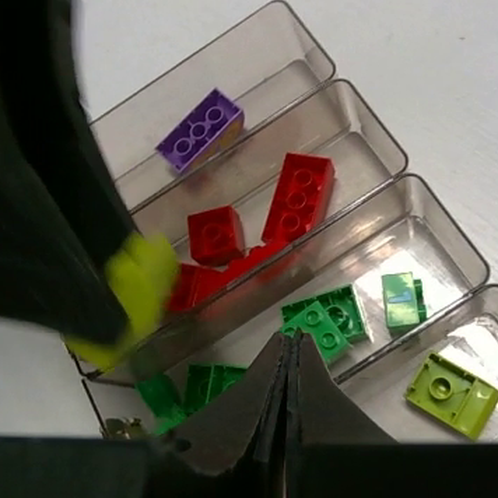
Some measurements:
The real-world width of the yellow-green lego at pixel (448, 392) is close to 32 millimetres.
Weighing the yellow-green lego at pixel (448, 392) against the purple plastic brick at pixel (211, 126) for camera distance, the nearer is the yellow-green lego.
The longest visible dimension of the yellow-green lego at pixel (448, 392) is 47 millimetres.
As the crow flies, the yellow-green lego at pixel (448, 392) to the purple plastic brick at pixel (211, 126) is 246 millimetres.
